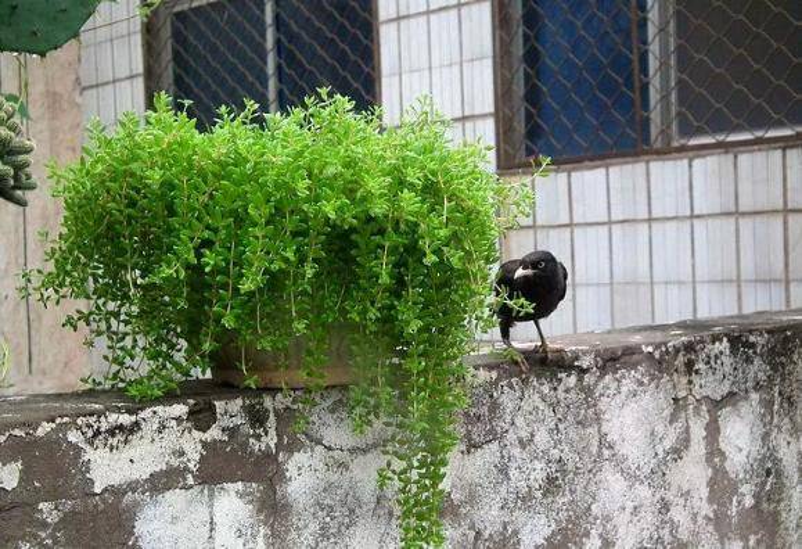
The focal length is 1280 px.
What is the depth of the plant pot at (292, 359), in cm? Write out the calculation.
Edge pixels: (211, 374), (353, 354)
Actual size ~ 21.5 cm
Size in the image = sqrt((353 - 211)**2 + (374 - 354)**2) = 143 px
Depth = focal length * actual size / size in the image = 1280 * 21.5 / 143 = 192.4 cm
